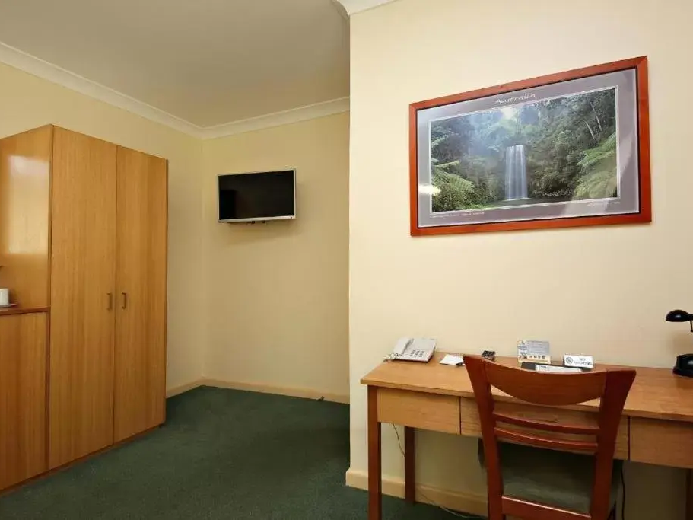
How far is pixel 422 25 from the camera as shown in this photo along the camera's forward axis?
205 cm

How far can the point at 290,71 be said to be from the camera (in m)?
3.05

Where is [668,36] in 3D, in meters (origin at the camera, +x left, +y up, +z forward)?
(-1.37, 0.95, 1.60)

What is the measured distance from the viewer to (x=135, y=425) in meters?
2.80

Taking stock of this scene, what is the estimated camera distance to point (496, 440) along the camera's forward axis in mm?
1267

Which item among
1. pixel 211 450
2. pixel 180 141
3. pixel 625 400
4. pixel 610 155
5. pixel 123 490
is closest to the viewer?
pixel 625 400

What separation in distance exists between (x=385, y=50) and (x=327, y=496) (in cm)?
250

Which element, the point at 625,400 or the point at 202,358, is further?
the point at 202,358

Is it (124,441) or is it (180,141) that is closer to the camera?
(124,441)

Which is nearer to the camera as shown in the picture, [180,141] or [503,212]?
[503,212]

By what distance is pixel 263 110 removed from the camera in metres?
3.78

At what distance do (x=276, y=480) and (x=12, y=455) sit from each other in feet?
4.90

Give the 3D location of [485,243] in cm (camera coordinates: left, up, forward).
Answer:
(-70, 8, 191)

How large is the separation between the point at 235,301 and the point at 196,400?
1027 millimetres

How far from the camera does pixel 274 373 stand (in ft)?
12.6

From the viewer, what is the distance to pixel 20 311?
2205mm

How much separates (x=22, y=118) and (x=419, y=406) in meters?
3.33

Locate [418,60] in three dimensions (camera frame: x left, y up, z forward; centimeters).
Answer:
(-39, 109, 206)

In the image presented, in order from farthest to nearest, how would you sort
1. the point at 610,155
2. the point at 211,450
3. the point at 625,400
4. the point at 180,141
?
the point at 180,141 → the point at 211,450 → the point at 610,155 → the point at 625,400

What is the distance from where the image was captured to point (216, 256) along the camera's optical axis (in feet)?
13.7

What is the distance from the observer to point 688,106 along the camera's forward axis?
1577 millimetres

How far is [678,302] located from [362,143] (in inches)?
65.6

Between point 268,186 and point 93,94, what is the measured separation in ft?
5.29
